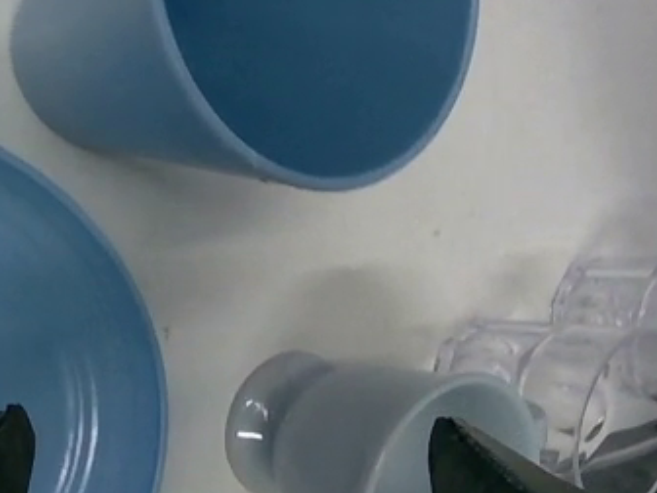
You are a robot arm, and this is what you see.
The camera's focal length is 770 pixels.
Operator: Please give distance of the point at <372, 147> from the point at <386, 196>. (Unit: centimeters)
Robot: Looks like 16.6cm.
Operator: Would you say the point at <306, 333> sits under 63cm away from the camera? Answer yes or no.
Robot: Yes
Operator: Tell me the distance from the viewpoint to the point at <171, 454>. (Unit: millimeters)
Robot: 291mm from the camera.
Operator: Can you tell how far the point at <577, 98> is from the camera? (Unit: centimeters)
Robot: About 43.5cm from the camera.
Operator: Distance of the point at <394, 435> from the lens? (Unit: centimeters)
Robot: The point at <394, 435> sits about 23.4cm away.
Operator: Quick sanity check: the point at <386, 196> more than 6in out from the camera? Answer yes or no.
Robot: Yes
